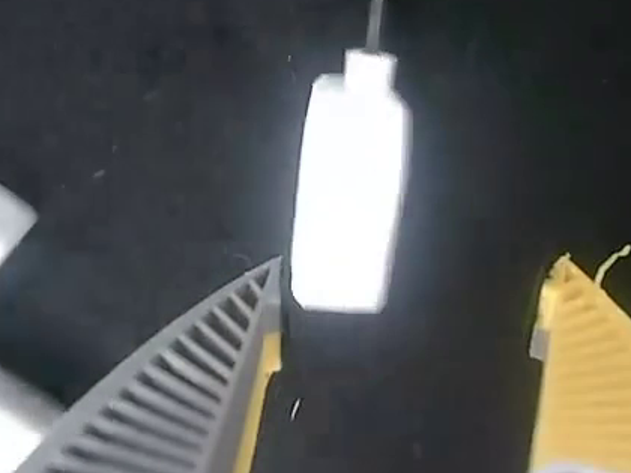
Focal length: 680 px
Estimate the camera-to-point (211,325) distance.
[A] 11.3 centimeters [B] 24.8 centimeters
[A]
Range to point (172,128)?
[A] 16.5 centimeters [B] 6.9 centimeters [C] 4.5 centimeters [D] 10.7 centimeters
[A]
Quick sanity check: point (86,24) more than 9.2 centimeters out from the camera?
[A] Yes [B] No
[A]
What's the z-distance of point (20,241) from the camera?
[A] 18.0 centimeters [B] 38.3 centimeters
[A]
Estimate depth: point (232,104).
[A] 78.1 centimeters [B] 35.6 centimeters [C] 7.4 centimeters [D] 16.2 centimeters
[D]
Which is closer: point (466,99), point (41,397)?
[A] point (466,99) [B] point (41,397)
[A]
